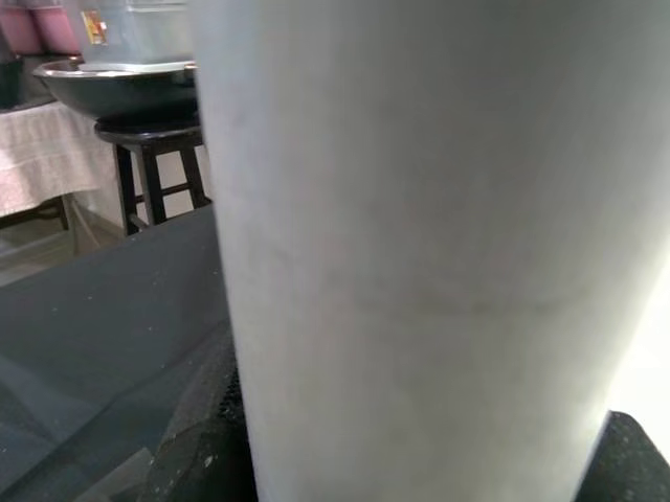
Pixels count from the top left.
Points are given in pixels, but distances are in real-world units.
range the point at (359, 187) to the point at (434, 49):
1.5 cm
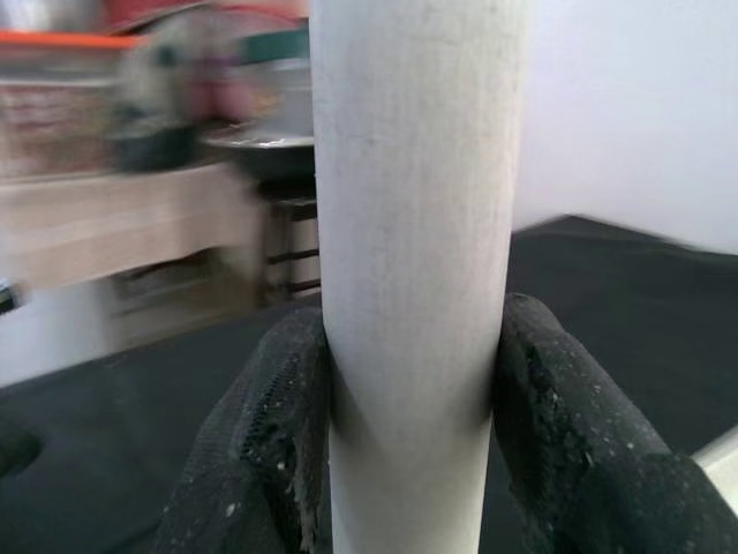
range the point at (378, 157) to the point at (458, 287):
2.2 cm
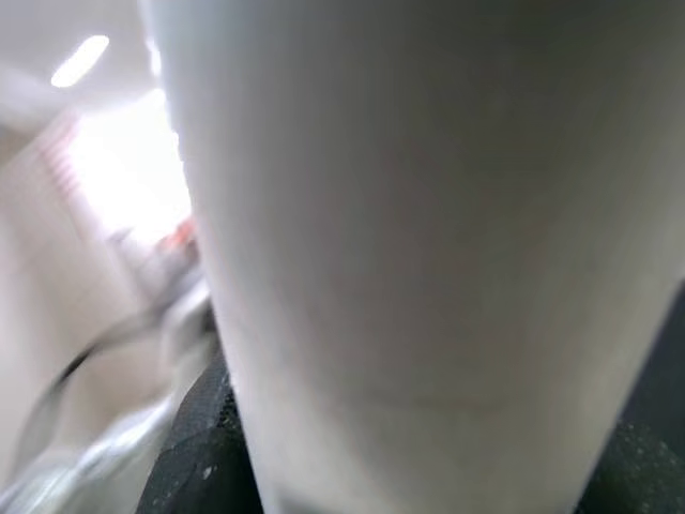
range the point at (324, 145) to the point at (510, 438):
4.3 cm
